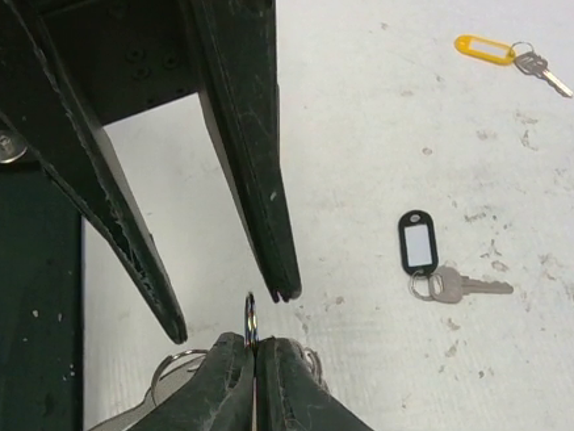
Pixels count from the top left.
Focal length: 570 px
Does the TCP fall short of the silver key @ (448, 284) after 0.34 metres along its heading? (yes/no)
no
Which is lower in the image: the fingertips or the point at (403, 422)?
the point at (403, 422)
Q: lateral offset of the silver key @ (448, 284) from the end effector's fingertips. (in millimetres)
right by 116 millimetres
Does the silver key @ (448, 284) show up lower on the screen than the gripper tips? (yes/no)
no
